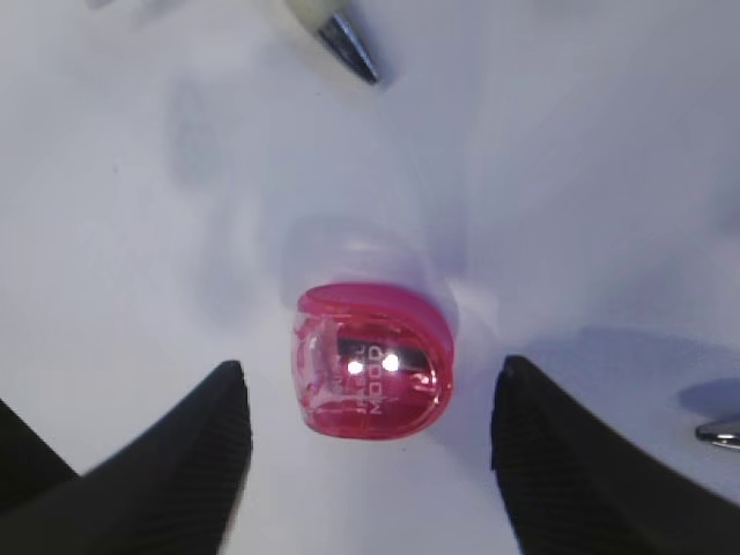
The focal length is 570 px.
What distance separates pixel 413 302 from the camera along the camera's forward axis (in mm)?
145

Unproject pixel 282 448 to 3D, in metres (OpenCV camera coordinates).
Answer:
(-0.026, 0.057, 0.168)

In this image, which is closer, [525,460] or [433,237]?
[525,460]

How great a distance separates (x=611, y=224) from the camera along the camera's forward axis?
136 mm

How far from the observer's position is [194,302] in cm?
16.0

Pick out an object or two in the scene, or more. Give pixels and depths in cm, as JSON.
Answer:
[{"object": "pencil sharpener", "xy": [372, 375], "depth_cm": 13.8}, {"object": "white tabletop", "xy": [601, 175], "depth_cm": 13.3}]

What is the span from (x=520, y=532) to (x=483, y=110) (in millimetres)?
90

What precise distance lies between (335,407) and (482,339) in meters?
0.04

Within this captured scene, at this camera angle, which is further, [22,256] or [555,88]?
[22,256]

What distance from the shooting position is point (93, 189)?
0.16 meters

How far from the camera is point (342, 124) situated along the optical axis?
14.1 cm

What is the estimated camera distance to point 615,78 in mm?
128

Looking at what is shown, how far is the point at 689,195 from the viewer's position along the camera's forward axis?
5.17 inches

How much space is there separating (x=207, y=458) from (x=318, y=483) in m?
0.09

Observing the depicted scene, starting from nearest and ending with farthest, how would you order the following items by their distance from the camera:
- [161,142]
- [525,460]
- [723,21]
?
[525,460] < [723,21] < [161,142]

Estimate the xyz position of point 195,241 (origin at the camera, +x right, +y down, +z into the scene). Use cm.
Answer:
(-4.8, -0.4, 15.5)

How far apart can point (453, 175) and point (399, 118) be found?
1.9 centimetres

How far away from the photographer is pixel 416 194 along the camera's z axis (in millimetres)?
142
